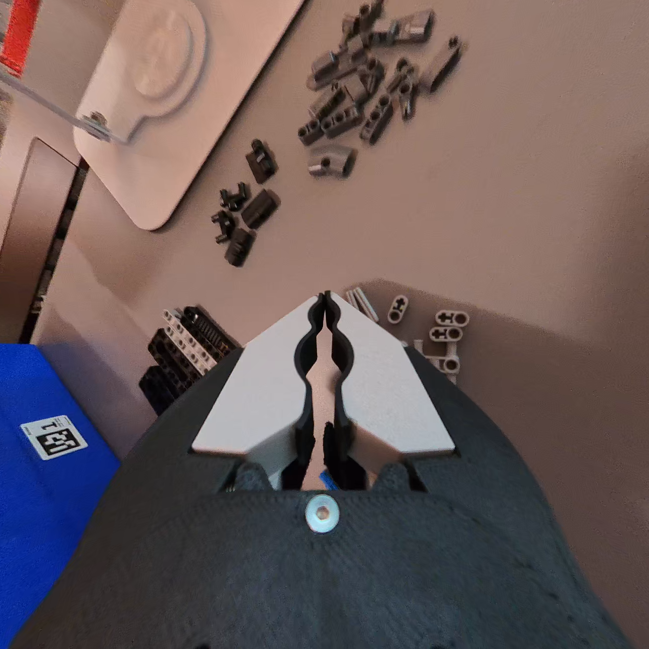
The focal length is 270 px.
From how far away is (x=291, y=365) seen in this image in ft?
0.288

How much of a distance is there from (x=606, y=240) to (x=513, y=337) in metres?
0.055

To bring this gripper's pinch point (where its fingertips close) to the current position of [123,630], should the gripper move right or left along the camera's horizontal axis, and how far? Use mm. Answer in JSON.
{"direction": "left", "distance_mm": 28}

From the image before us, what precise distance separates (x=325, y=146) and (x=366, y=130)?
0.025m

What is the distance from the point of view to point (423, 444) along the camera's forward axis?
65 millimetres

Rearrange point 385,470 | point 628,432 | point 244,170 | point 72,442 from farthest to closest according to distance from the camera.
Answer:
point 72,442, point 244,170, point 628,432, point 385,470

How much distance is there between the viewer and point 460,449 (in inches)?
2.51

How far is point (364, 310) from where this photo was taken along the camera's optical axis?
0.519ft

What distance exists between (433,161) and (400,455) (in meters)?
0.150

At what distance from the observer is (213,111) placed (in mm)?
198

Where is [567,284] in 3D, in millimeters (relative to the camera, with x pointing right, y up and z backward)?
(112, 18, -125)

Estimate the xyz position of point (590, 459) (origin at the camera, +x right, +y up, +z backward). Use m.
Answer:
(0.119, -0.061, -0.122)

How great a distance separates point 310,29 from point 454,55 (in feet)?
0.319

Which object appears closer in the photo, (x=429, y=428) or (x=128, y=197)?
(x=429, y=428)

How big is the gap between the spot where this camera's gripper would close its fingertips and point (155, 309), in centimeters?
16.0

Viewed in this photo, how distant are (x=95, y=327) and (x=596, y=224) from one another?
366mm

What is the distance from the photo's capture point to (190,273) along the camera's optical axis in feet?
0.697

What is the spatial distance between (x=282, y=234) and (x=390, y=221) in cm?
7.1

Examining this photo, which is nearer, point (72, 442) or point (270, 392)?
point (270, 392)

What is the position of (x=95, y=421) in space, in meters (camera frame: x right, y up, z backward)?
(-0.215, -0.091, -0.257)

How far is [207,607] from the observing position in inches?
1.54

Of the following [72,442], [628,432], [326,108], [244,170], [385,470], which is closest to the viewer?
[385,470]

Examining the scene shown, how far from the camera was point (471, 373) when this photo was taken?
140mm

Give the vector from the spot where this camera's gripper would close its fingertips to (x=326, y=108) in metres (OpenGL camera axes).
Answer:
(0.001, 0.115, -0.012)

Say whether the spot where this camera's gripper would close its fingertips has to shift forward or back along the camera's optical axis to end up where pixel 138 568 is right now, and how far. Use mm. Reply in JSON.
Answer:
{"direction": "back", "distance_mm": 109}

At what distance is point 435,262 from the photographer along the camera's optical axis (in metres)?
0.146
